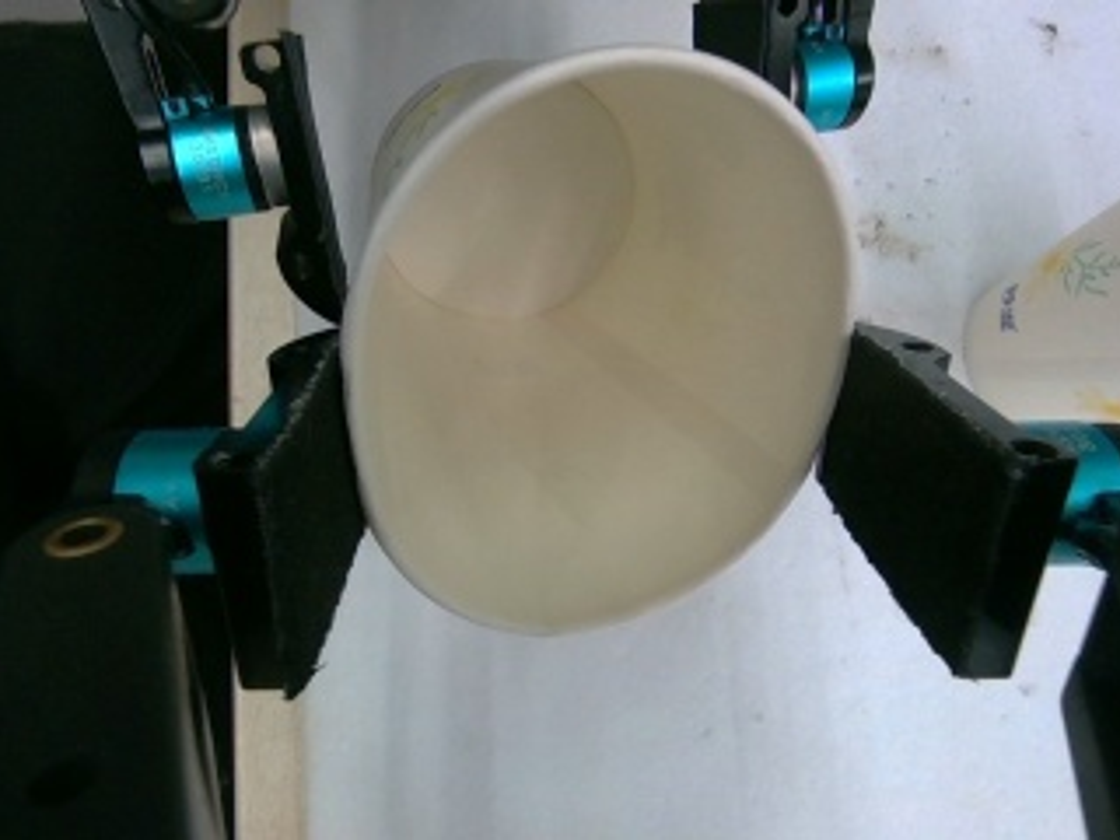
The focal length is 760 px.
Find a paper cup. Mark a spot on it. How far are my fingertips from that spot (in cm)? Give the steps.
Where the fingertips would meet: pixel (598, 463), depth: about 11.2 cm
Paper cup: pixel (593, 351), depth: about 15.0 cm
Forward = object depth - fingertip depth = 15.0 - 11.2 = 3.8 cm
Right of the fingertips: about 0.2 cm
Down from the fingertips: about -2.0 cm
Distance = sqrt(forward^2 + right^2 + down^2) = sqrt(3.8^2 + 0.2^2 + (-2.0)^2) = 4.3 cm
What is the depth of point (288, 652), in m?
0.077
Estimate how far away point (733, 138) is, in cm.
9.5
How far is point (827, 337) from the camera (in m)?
0.101
